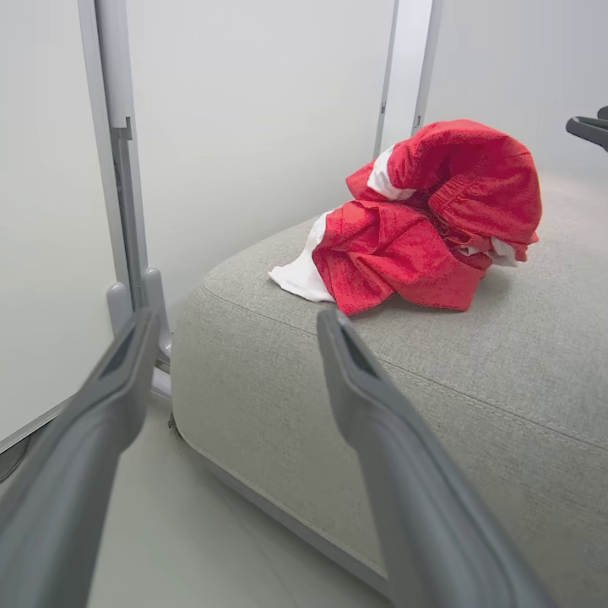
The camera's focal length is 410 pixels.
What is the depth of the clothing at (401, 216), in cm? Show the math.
Actual size: about 18.0 cm
Opposite edges: (360, 168), (472, 301)
Apparent size = sqrt((472 - 360)^2 + (301 - 168)^2) = 174 px
Distance = focal length * actual size / apparent size = 410 * 18.0 / 174 = 42.4 cm
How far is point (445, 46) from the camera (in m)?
1.195
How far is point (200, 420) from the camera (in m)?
0.516
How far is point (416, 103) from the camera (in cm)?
132.0
